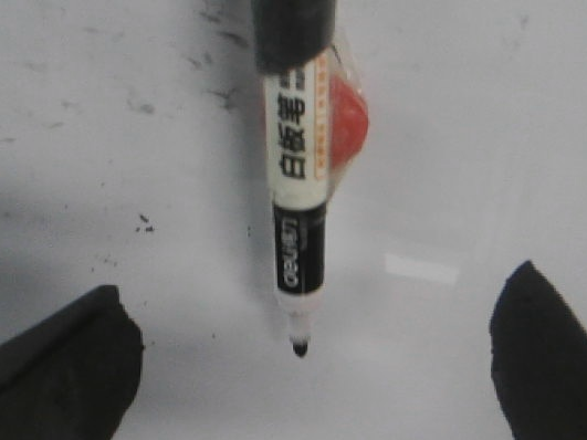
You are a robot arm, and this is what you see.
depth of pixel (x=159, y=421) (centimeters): 23.3
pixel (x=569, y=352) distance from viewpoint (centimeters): 8.2
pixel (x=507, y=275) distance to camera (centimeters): 18.3
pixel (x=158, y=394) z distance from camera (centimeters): 22.3
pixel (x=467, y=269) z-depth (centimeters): 18.2
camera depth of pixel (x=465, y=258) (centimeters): 18.0
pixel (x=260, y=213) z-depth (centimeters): 17.3
